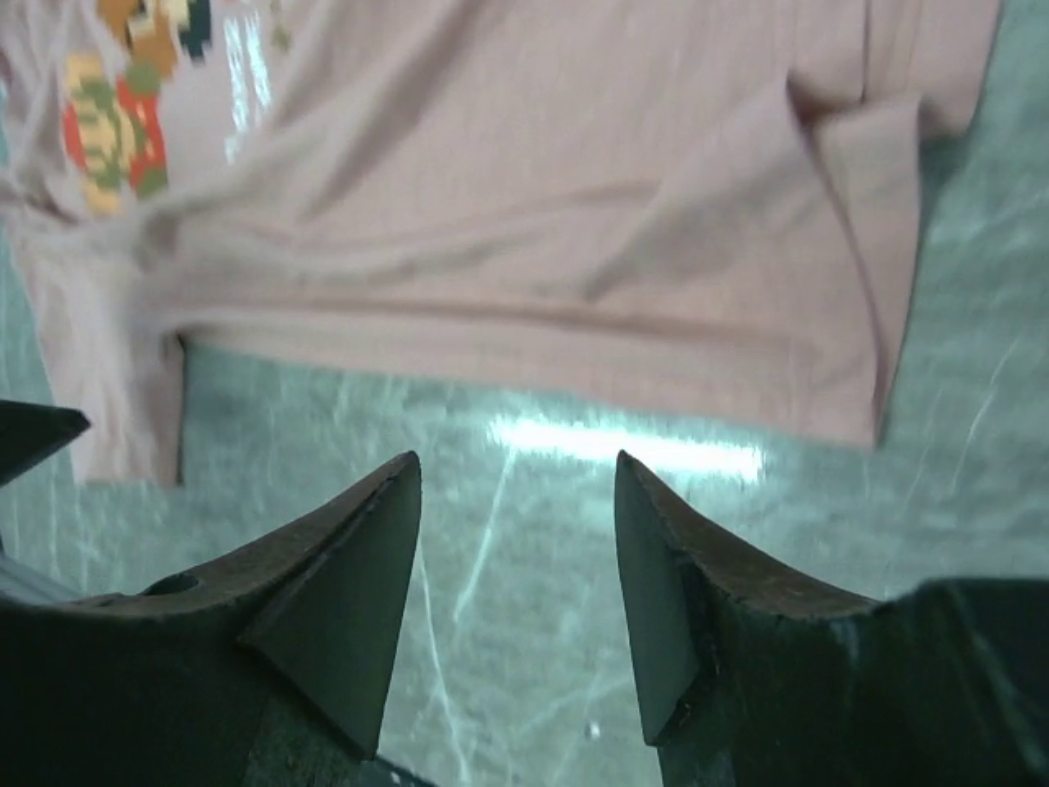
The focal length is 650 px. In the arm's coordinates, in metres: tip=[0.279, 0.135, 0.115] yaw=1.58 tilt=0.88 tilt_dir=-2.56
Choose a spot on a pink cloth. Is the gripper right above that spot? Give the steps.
Pink cloth: at (640, 204)
Going straight down, the gripper lands at: (684, 399)
Gap right in the picture ≈ -0.018 m
Gap up in the picture ≈ 0.069 m
Picture right, in the arm's axes = (cos(yaw), sin(yaw)) = (cos(1.58), sin(1.58)) = (-0.009, 1.000)
Picture up, in the arm's axes = (-sin(yaw), cos(yaw)) = (-1.000, -0.009)
Move = gap right · picture right + gap up · picture up = -0.018 · (-0.009, 1.000) + 0.069 · (-1.000, -0.009) = (-0.069, -0.019) m
Target = tip + move = (0.279, 0.135) + (-0.069, -0.019) = (0.210, 0.116) m
Length of the move = √((-0.069)² + (-0.019)²) = 0.072 m
Lined up (within 0.02 m)? 0.072 ≥ 0.02, so no
